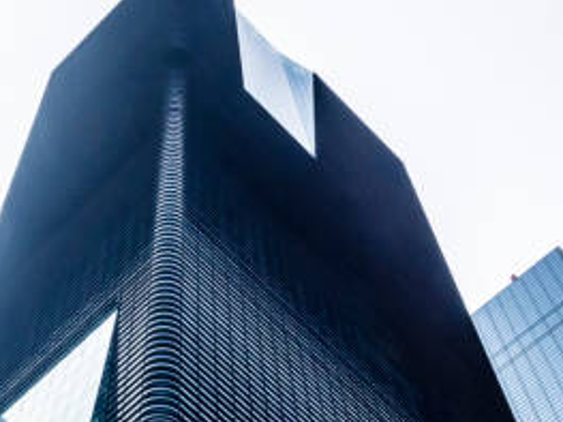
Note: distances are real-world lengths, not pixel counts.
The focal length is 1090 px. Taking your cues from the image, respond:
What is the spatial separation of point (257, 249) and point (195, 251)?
419 inches

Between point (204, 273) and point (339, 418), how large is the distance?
39.6 feet

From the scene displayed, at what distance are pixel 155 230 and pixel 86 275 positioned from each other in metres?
9.57

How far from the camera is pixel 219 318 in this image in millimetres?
60527

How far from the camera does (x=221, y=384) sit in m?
54.3

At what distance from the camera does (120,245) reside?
70456 millimetres

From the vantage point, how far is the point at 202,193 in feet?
245

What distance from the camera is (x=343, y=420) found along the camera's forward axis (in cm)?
6609

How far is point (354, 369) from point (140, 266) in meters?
19.1

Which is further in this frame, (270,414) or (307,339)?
(307,339)

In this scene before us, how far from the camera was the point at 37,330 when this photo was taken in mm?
73076

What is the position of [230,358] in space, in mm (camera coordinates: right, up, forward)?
(-2711, -7849, 57455)

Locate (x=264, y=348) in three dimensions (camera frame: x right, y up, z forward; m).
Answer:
(-0.99, -7.98, 63.17)

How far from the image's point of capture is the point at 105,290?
66.3 m

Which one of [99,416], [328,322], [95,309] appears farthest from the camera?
[328,322]

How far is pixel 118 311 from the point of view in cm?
6164

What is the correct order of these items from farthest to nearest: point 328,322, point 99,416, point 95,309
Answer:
point 328,322 > point 95,309 > point 99,416

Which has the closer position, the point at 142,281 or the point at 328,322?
the point at 142,281

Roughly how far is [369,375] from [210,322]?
68.5 ft

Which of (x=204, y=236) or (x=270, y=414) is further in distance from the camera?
(x=204, y=236)

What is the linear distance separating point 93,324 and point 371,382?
21898 millimetres

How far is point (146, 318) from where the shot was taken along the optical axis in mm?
56728

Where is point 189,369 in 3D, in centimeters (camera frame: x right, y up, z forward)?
(-447, -774, 5265)
